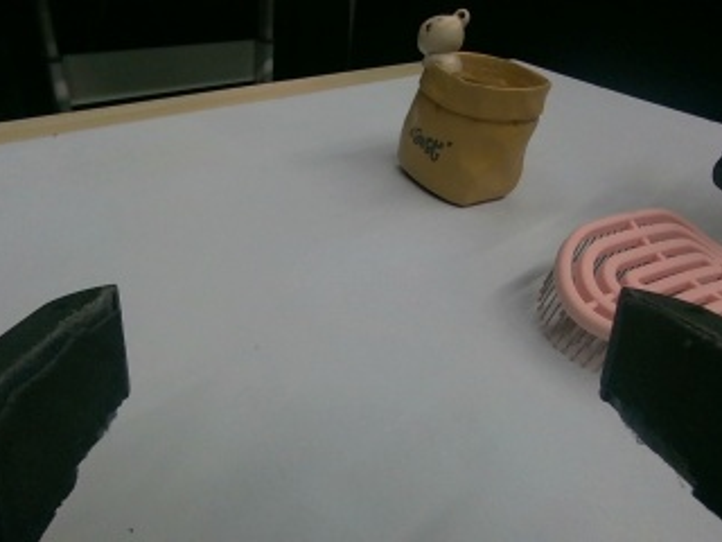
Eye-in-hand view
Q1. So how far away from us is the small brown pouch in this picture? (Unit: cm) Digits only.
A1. 28.0

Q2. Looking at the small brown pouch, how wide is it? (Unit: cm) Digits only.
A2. 7.5

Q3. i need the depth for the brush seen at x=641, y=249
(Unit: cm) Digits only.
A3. 23.1

